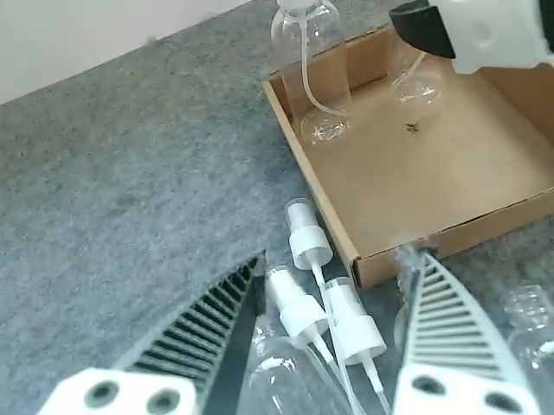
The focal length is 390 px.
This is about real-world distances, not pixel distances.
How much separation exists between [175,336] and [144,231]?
19.8 cm

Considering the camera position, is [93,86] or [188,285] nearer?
[188,285]

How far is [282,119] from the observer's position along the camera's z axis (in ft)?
0.811

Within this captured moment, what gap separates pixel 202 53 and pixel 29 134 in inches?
7.20

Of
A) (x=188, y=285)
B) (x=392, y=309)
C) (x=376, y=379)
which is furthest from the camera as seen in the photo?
(x=188, y=285)

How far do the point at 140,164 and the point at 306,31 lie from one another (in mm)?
174

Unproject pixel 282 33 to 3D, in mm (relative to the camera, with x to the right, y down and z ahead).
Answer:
(3, -98, 222)

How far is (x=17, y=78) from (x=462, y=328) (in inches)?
18.32

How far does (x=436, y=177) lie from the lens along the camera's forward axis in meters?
0.245

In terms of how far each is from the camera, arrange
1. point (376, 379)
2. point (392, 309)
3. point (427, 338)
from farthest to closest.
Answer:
1. point (392, 309)
2. point (376, 379)
3. point (427, 338)

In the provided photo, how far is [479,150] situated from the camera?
24.7cm

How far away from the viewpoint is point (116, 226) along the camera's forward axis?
28.9 cm

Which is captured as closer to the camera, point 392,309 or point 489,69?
point 392,309

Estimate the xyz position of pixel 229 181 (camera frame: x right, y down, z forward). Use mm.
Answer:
(-34, -19, 285)

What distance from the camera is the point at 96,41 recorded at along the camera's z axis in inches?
15.56

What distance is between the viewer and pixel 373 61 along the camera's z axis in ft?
0.943

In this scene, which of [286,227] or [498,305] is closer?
[498,305]

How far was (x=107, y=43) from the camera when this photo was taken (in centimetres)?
39.9

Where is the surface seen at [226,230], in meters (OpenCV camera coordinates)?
(-0.034, 0.016, 0.263)

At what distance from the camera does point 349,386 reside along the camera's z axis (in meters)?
0.186

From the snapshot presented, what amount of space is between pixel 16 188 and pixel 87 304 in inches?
5.96

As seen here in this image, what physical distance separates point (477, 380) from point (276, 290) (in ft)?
0.492

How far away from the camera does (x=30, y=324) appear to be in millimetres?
263
